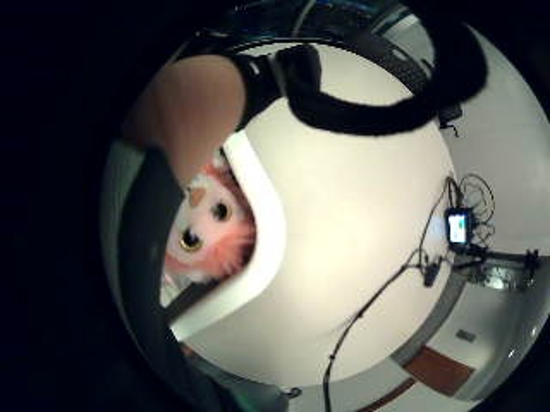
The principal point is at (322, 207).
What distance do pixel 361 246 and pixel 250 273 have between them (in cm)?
19.7

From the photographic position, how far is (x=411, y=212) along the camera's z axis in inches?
12.11

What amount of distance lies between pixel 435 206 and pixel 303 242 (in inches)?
16.22

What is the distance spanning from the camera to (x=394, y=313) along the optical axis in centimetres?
28.9

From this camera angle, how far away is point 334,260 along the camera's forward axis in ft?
0.787

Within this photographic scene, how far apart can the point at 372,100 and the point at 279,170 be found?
0.331m

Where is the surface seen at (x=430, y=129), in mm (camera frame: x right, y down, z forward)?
(424, -307, 385)

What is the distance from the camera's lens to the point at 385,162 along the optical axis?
287mm

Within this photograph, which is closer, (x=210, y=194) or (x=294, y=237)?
(x=210, y=194)

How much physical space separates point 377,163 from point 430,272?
1.254ft

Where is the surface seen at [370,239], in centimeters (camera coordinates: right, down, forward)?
(9.4, 6.3, 26.3)

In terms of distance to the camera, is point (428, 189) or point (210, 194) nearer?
point (210, 194)

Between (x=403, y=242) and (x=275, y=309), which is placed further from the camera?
(x=403, y=242)

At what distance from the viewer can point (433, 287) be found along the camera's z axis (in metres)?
0.359

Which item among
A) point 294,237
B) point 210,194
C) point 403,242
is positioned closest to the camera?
point 210,194

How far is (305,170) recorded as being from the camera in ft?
0.777

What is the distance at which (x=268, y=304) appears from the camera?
199mm

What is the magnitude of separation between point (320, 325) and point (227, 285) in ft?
0.667

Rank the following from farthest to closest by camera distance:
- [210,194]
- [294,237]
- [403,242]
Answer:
[403,242]
[294,237]
[210,194]

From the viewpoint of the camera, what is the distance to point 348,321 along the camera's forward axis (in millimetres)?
242

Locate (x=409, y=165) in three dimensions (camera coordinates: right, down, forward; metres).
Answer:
(0.232, -0.112, 0.316)

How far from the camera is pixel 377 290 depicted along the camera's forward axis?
265 mm

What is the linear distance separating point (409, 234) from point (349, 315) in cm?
24.0
